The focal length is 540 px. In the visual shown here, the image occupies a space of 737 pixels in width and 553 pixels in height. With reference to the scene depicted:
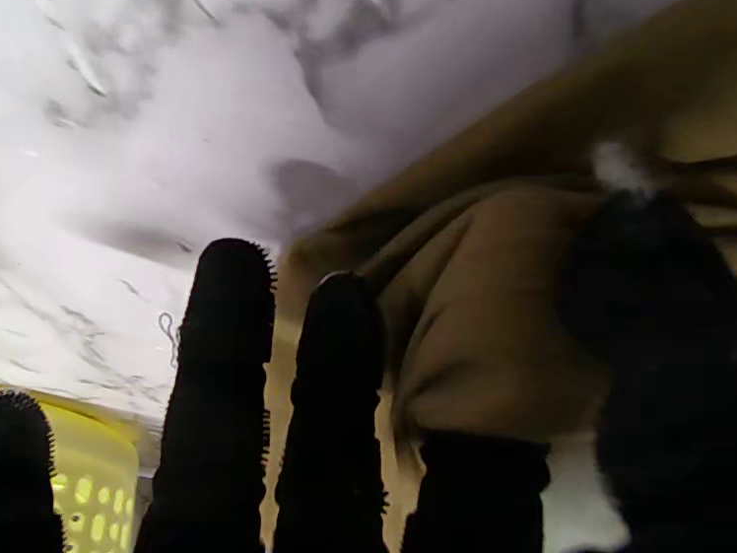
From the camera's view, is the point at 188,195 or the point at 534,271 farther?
the point at 188,195

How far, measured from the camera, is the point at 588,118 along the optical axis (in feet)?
0.341

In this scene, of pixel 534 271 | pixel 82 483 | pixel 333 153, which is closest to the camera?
pixel 534 271

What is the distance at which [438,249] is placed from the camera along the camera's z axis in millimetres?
113

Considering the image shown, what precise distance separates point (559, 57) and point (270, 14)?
54mm

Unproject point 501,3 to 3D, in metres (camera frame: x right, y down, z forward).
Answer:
(0.023, -0.049, 0.099)

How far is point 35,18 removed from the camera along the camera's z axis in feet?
0.329

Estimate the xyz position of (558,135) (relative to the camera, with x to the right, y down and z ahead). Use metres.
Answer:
(0.036, -0.027, 0.107)

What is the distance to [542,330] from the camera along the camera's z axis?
0.318 ft

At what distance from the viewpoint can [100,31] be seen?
0.103 m

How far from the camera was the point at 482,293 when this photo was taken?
0.100 metres

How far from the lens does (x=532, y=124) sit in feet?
0.351

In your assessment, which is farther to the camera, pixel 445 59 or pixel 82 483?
pixel 82 483

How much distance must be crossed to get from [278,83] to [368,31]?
2.2 cm

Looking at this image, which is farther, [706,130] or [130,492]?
[130,492]

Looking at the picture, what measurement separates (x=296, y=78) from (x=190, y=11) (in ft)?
0.079

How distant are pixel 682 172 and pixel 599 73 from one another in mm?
26

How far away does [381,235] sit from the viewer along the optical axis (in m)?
0.137

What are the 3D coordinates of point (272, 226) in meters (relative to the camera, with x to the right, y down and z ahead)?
(-0.028, -0.014, 0.153)

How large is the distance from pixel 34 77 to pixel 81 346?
0.502ft

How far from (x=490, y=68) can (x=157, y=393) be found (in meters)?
0.239

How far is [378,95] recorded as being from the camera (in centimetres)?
11.6

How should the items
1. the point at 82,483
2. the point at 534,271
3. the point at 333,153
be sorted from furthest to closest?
the point at 82,483 → the point at 333,153 → the point at 534,271
